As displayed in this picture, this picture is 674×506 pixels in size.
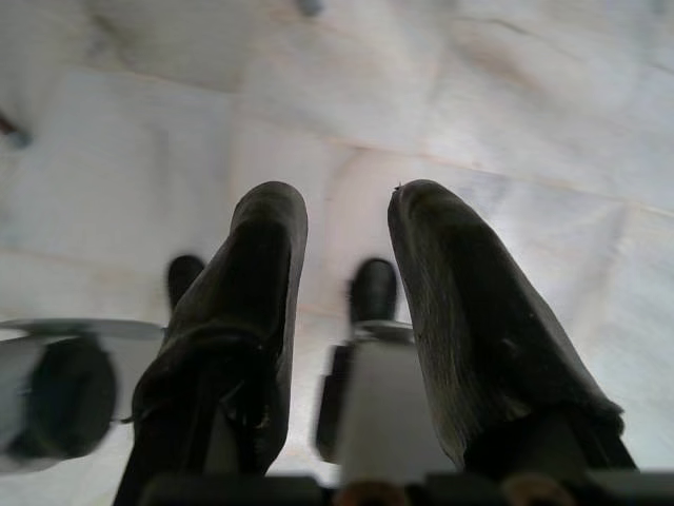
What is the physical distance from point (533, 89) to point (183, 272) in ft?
1.925

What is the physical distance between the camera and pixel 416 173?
25.05 inches

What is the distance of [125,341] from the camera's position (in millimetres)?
370

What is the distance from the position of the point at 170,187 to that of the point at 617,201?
2.221 feet

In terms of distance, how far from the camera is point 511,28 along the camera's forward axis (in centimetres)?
61.1

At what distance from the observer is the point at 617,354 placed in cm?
66.1

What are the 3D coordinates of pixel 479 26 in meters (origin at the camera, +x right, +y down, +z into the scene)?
(0.207, -0.318, 0.611)

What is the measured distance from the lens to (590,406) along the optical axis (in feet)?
0.252

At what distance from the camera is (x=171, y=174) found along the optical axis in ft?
2.098

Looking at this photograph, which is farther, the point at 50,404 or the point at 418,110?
the point at 418,110

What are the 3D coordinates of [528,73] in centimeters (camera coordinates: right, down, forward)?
(28.1, -25.5, 62.0)

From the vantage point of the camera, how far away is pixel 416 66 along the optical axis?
61.7cm

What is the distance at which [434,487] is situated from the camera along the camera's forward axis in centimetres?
6.1

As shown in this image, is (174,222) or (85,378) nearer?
(85,378)

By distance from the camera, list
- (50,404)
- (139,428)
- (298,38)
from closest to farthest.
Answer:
(139,428) → (50,404) → (298,38)

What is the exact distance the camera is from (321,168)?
0.635 m

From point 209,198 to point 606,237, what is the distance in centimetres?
60.7

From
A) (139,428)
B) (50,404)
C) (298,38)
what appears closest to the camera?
(139,428)

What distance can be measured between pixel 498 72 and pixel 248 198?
63.6 centimetres

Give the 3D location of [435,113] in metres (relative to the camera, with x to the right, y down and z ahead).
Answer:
(0.146, -0.198, 0.627)

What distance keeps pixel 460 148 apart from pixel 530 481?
61.9cm

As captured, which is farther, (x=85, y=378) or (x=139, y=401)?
(x=85, y=378)

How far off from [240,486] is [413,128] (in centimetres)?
62.1
